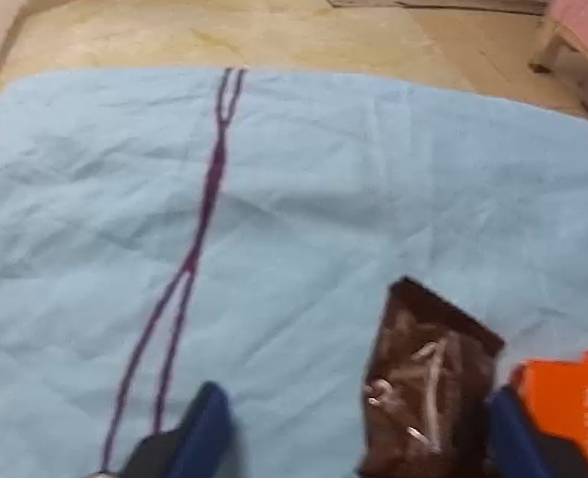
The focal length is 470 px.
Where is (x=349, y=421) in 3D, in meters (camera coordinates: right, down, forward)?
(0.015, 0.050, 0.123)

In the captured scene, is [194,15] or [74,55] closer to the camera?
[74,55]

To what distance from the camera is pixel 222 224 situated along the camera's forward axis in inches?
6.41

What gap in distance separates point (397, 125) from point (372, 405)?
131 millimetres

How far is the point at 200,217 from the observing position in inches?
6.45

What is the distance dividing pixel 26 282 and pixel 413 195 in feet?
0.473

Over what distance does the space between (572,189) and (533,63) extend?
185.5cm

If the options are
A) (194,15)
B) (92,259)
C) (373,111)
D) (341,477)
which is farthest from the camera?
(194,15)

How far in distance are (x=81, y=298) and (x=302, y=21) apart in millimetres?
1897

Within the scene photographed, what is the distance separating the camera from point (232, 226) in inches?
6.40

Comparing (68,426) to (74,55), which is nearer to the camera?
(68,426)

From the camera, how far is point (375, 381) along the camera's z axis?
0.358 ft

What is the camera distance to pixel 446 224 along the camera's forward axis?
166 millimetres

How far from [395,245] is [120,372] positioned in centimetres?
9.8

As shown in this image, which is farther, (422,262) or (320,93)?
(320,93)

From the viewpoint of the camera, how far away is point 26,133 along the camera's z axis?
192 mm

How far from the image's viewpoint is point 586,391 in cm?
10.3

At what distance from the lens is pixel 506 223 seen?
168 mm

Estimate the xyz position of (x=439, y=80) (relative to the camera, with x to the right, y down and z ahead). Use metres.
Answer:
(0.500, -0.574, 1.573)

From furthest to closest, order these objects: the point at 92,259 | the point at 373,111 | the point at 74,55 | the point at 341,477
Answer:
1. the point at 74,55
2. the point at 373,111
3. the point at 92,259
4. the point at 341,477

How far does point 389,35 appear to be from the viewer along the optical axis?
5.796ft

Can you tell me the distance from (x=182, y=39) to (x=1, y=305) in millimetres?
1796

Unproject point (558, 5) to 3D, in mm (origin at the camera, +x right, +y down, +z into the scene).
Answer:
(957, -917, 1440)
